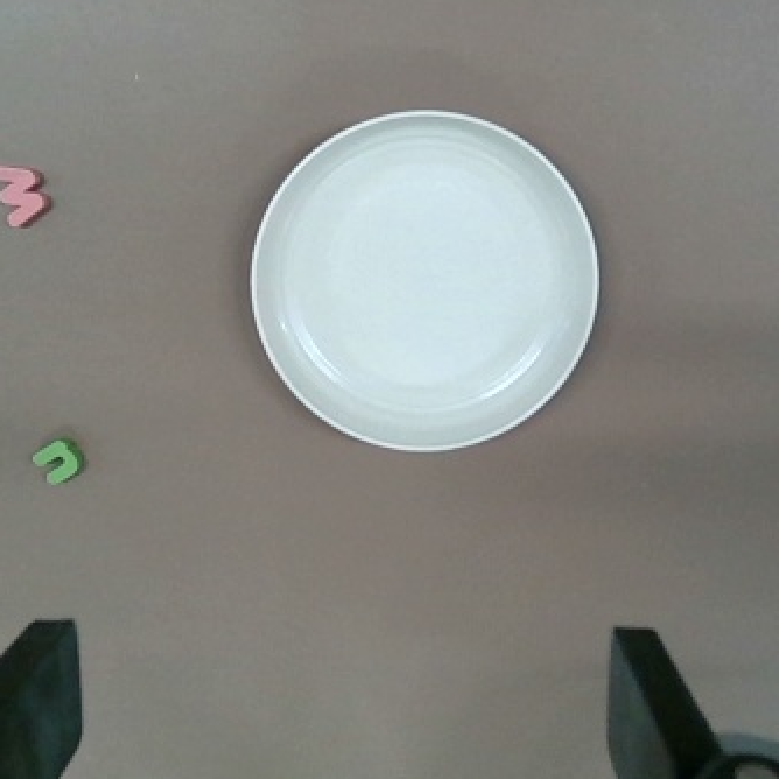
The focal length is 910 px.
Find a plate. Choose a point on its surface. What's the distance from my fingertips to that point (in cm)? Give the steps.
Where the fingertips would meet: at (352, 647), depth ≈ 16.4 cm
Plate: at (423, 267), depth ≈ 53.4 cm
Forward = object depth - fingertip depth = 53.4 - 16.4 = 37.0 cm
Right of the fingertips ≈ 1.8 cm
Down from the fingertips ≈ -9.0 cm
Straight-line distance = √(forward² + right² + down²) = √(37.0² + 1.8² + (-9.0)²) = 38.1 cm
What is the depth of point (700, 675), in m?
0.599
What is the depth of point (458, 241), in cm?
53.0
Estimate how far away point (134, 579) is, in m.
0.584
